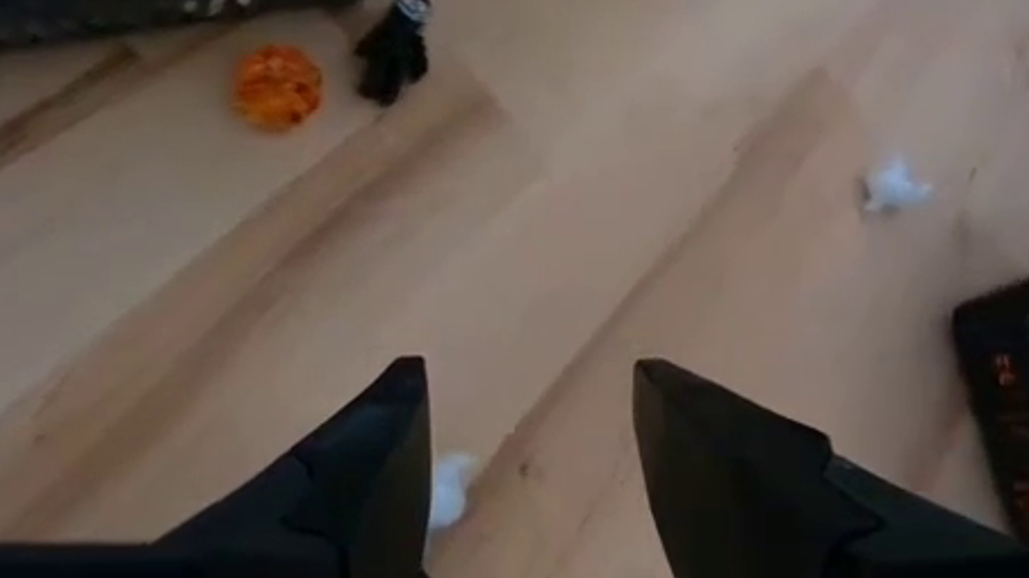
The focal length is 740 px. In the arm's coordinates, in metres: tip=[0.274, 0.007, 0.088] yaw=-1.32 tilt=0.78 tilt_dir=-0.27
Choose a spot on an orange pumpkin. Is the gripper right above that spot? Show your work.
Orange pumpkin: pixel (278, 78)
Spot straight below the gripper: (358, 442)
Gap right in the picture ≈ -0.031 m
Gap up in the picture ≈ 0.094 m
Picture right, in the arm's axes = (cos(yaw), sin(yaw)) = (cos(-1.32), sin(-1.32)) = (0.248, -0.969)
Picture up, in the arm's axes = (-sin(yaw), cos(yaw)) = (0.969, 0.248)
Move = gap right × picture right + gap up × picture up = -0.031 × (0.248, -0.969) + 0.094 × (0.969, 0.248) = (0.083, 0.053) m
Target = tip + move = (0.274, 0.007) + (0.083, 0.053) = (0.357, 0.060) m
Distance to move = √(0.083² + 0.053²) = 0.098 m
Lined up (within 0.02 m)? 0.098 ≥ 0.02, so no
